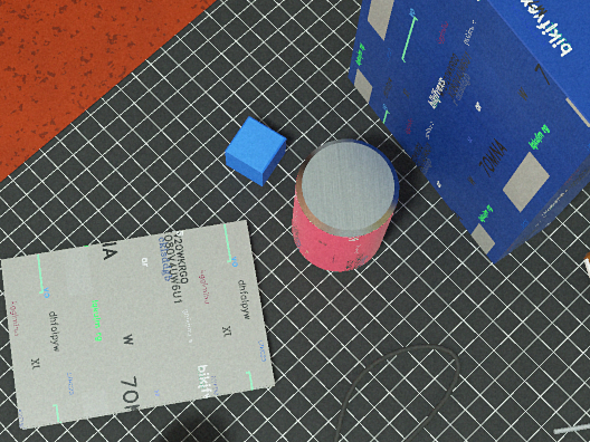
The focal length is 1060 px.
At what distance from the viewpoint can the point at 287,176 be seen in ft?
2.852

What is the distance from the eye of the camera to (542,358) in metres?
0.832

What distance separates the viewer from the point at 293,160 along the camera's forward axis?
0.874 m

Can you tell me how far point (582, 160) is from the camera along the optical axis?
24.33 inches

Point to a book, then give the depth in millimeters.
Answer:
(135,324), 820 millimeters

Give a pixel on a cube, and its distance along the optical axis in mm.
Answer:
(255, 151), 837 mm

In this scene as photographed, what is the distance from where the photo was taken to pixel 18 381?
80.4cm

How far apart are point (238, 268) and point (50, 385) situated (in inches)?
6.73

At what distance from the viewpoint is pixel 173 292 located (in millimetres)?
828

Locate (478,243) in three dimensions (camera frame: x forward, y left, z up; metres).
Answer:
(0.855, -0.149, -0.019)

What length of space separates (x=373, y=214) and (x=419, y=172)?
140mm

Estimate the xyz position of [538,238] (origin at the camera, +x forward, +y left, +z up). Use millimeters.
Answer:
(861, -198, -14)

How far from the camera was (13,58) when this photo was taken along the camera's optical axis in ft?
5.650

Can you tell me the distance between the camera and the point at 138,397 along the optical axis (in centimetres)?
80.3

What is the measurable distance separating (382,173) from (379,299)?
0.425ft

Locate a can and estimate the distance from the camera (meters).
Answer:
[343, 204], 0.748 meters

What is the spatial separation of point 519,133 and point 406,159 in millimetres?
212
